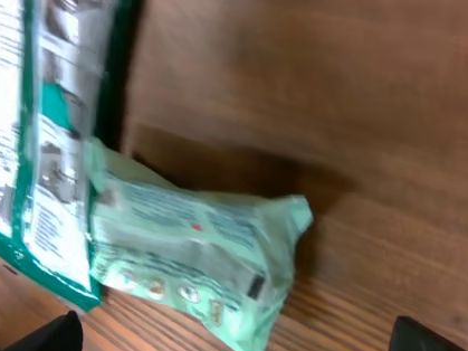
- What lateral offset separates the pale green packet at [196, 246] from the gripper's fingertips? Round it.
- left 2 centimeters
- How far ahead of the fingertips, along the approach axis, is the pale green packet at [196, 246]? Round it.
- 7 centimeters
